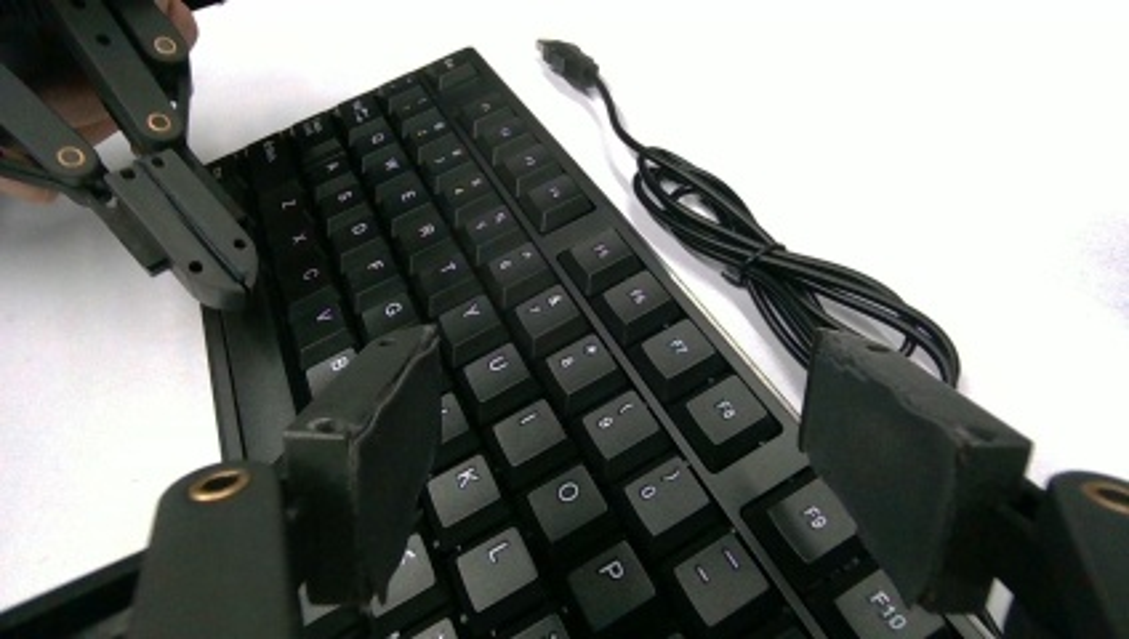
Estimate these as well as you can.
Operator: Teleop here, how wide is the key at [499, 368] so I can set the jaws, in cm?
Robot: Best guess: 1.5 cm.
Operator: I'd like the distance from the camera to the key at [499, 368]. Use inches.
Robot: Maybe 5.7 in.
